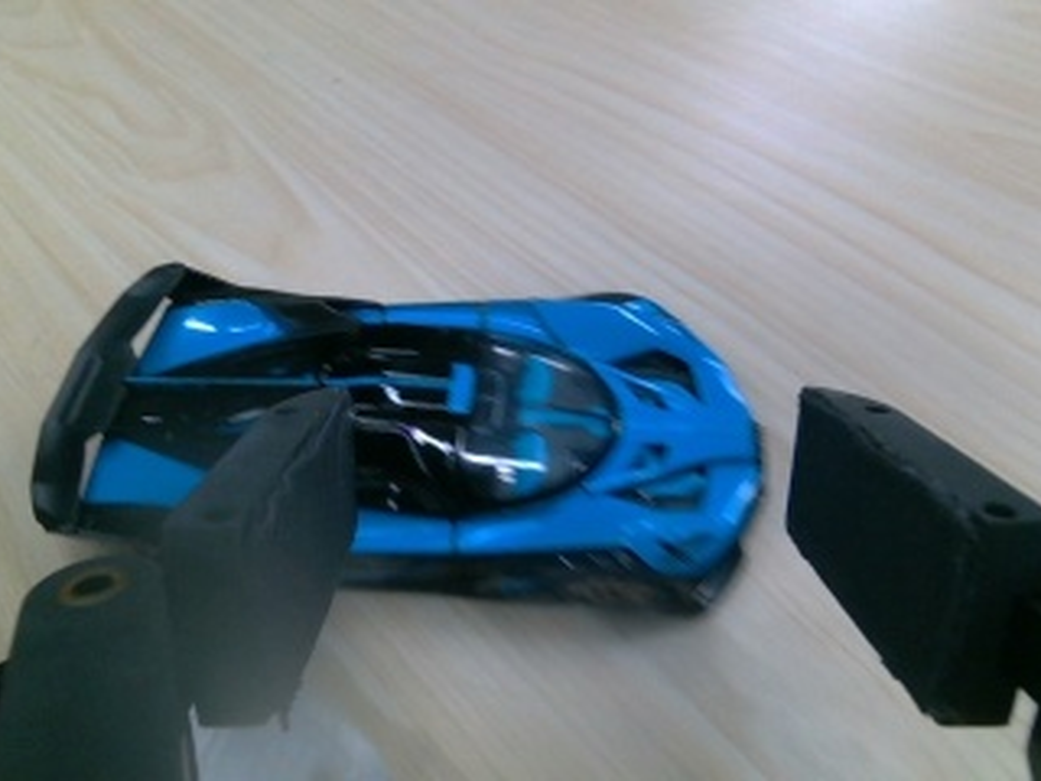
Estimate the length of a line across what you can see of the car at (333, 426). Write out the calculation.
True size ≈ 15.1 cm
Opposite edges: (52, 404), (759, 461)
Apparent size = √((759 − 52)² + (461 − 404)²) = 709 px
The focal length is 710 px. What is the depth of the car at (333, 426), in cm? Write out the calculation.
Distance from the camera = focal length × true size ÷ apparent size = 710 × 15.1 ÷ 709 = 15.1 cm
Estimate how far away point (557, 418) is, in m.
0.148
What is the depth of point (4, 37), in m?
0.308
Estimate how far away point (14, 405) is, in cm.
19.4
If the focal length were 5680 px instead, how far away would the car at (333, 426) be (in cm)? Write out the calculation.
Distance from the camera = focal length × true size ÷ apparent size = 5680 × 15.1 ÷ 709 = 121.0 cm
